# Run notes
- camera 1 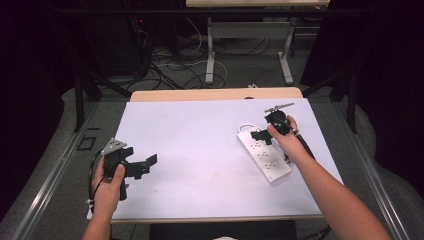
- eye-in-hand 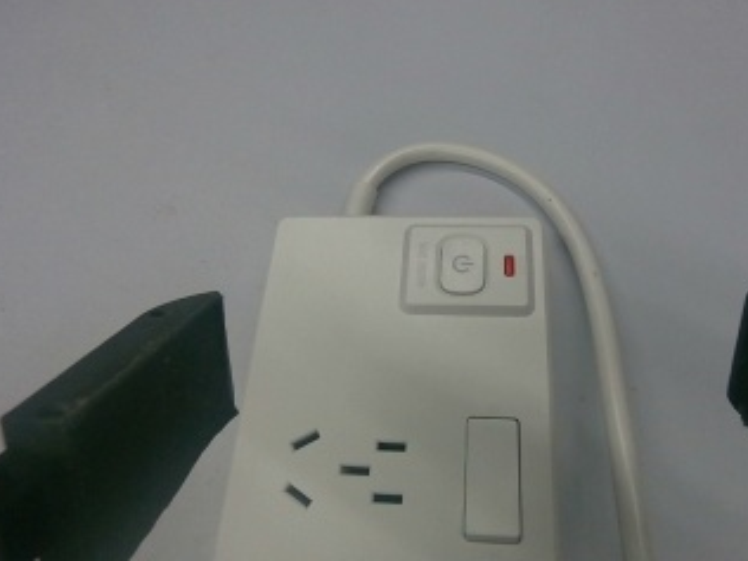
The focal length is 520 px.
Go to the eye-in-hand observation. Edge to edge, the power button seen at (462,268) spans 0.013 m.
